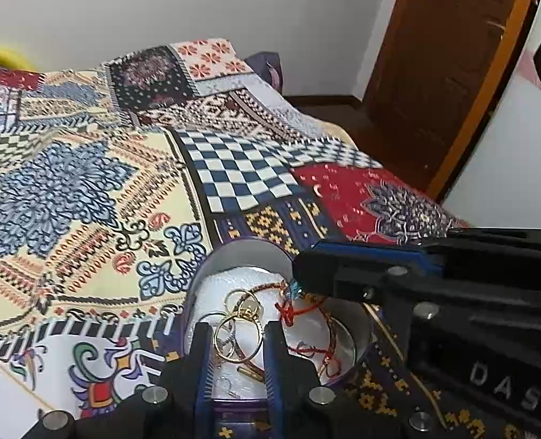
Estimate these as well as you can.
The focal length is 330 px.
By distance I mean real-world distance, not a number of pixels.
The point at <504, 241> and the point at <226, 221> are eighteen centimetres apart.
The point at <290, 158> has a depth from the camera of thirty-three centimetres.
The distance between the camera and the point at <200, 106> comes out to fifty-two centimetres.
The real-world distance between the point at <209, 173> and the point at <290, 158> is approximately ten centimetres.
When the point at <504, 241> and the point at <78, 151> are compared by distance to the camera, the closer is the point at <504, 241>.
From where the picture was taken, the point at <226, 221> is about twenty-four centimetres away.
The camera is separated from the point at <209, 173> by twenty-six centimetres.
